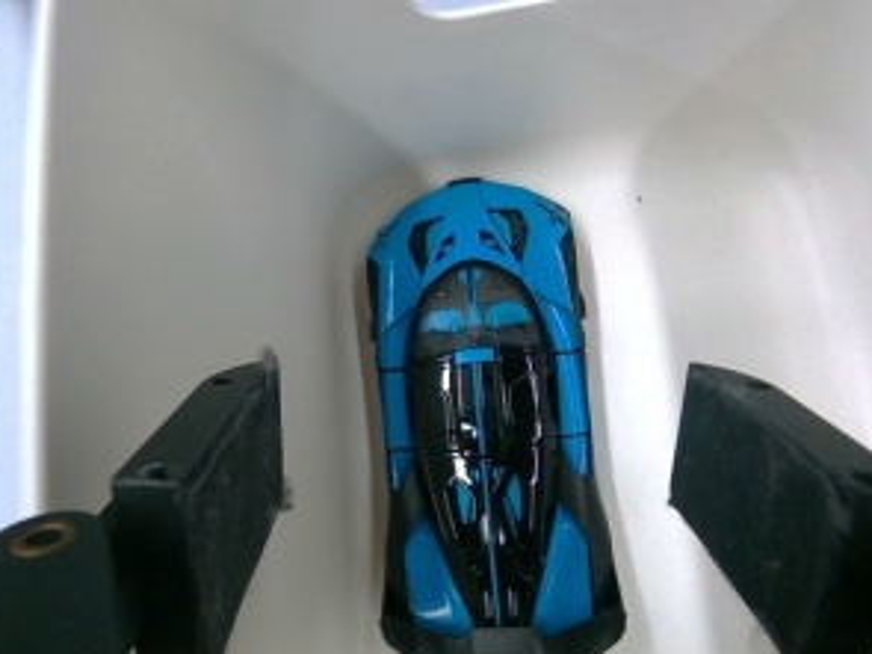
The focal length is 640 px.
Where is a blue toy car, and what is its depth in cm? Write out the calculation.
Position in the image: (501, 599)
Edges: (386, 434), (590, 425)
Size in the image = √((590 − 386)² + (434 − 425)²) = 204 px
True size ≈ 6.1 cm
Distance = focal length × true size ÷ size in the image = 640 × 6.1 ÷ 204 = 19.1 cm
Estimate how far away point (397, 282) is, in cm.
20.7
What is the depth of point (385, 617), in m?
0.191
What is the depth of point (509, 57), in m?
0.172
